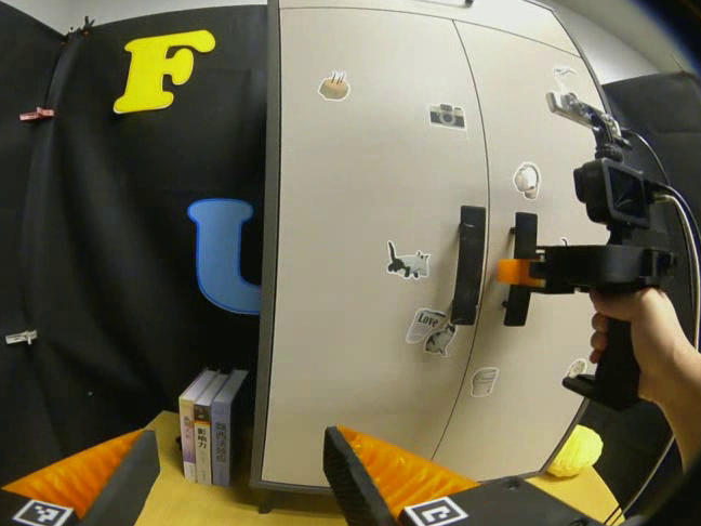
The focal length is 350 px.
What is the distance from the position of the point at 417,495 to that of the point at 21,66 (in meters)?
1.184

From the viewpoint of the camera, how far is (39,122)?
595 millimetres

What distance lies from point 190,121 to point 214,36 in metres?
0.319

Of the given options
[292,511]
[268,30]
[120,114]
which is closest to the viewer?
[268,30]

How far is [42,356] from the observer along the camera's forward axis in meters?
0.660

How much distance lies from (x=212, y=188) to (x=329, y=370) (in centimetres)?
58.1

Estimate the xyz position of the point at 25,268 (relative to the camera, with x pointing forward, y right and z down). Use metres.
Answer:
(0.612, -0.839, 0.013)

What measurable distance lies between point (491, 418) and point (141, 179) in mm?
936

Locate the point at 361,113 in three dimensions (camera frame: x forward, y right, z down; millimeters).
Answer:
(393, 26, -206)

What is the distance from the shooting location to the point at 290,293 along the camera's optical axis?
41.0cm

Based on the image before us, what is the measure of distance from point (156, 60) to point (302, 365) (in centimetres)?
94.4

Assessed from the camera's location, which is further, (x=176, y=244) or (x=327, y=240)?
(x=176, y=244)

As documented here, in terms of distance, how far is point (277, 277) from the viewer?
1.329 feet

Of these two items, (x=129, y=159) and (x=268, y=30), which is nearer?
(x=268, y=30)

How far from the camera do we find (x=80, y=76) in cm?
64.1

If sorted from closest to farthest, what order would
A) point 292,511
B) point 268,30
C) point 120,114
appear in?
point 268,30
point 292,511
point 120,114

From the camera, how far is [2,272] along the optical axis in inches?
21.12

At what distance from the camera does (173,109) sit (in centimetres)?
72.3

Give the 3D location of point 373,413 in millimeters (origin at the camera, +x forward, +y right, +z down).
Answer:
(445, 46, 234)

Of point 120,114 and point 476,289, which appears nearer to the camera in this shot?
point 476,289

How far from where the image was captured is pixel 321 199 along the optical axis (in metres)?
0.398

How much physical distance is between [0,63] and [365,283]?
106.9cm

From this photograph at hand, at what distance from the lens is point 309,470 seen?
0.453 m
